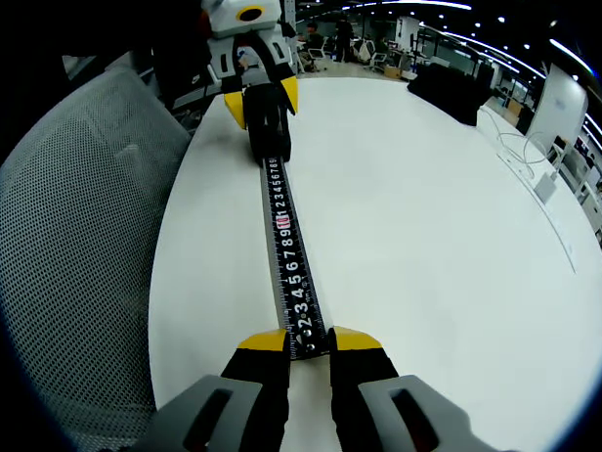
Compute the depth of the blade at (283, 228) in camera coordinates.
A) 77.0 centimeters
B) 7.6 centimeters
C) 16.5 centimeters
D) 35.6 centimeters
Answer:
C
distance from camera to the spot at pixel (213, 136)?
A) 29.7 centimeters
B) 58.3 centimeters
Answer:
A
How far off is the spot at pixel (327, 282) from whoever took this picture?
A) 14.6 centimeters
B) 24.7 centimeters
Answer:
A
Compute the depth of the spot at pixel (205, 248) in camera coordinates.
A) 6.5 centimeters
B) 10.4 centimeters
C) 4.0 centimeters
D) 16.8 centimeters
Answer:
D
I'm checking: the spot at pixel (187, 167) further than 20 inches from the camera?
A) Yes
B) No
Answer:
B
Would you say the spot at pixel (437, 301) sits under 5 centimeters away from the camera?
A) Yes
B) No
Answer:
B
